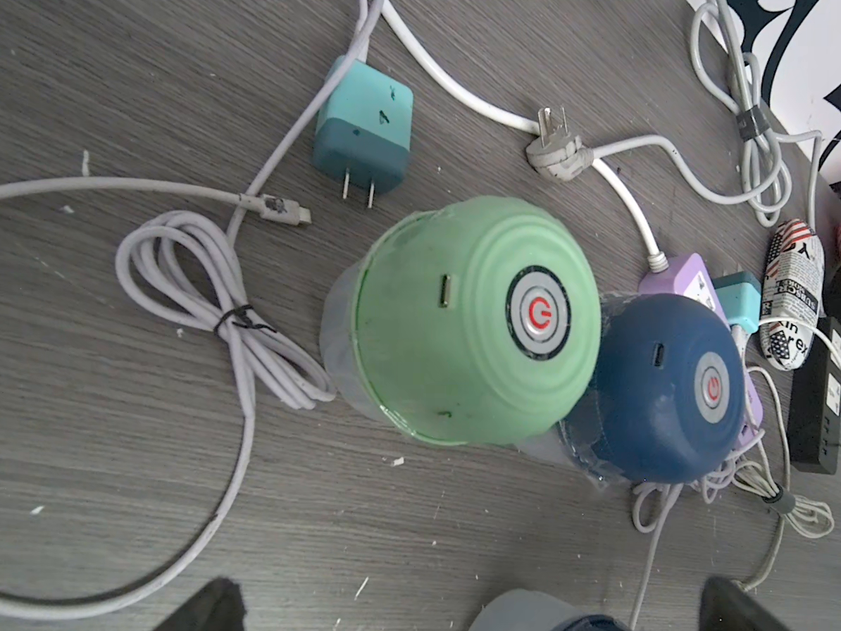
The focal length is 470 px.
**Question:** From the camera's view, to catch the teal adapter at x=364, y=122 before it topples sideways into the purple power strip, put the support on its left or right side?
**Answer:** right

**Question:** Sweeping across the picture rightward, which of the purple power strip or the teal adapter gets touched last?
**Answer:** the purple power strip

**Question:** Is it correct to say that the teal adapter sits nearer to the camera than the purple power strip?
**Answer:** yes

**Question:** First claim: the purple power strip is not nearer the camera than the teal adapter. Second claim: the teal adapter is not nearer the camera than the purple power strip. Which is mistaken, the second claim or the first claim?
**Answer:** the second claim

